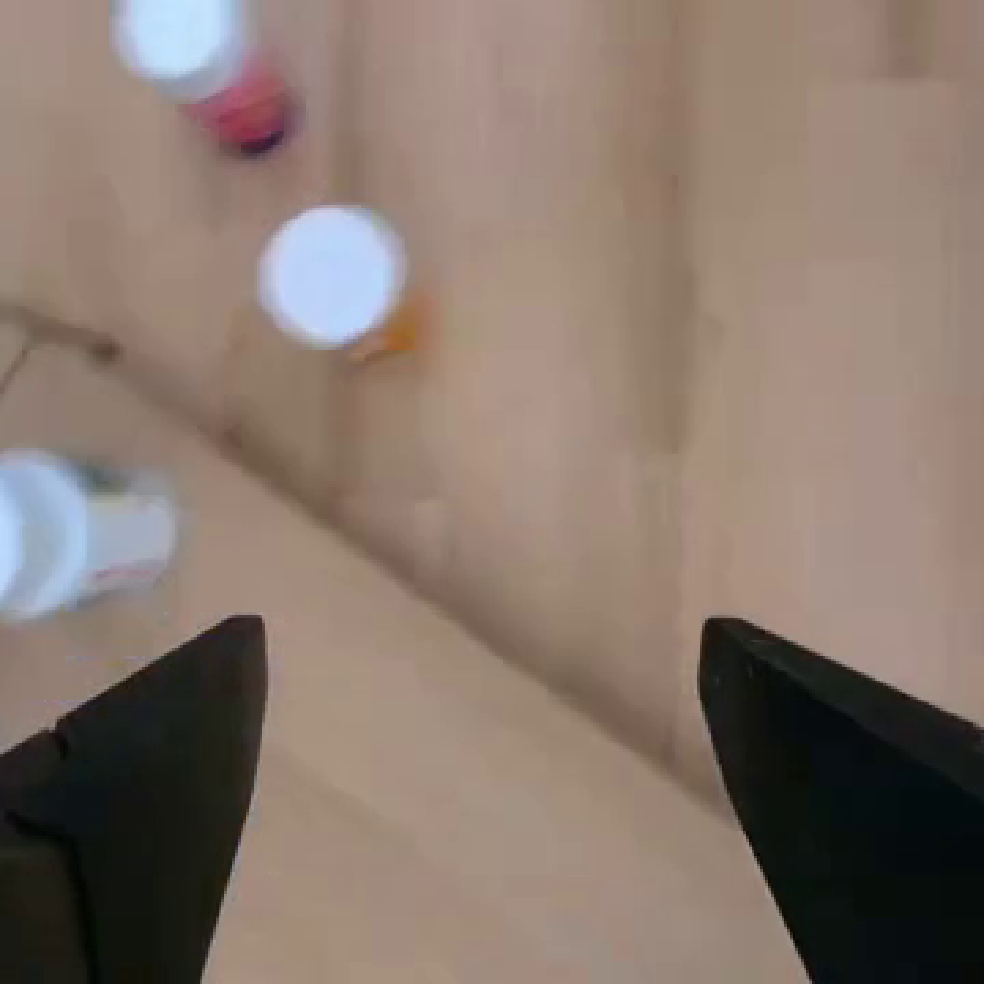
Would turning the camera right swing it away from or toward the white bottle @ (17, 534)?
away from
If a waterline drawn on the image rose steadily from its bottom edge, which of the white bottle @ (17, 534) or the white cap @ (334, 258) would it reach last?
the white cap
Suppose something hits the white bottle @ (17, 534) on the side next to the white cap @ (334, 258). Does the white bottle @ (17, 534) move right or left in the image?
left
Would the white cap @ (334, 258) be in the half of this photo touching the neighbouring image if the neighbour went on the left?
yes
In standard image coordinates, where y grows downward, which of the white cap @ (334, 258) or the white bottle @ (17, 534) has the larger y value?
the white bottle
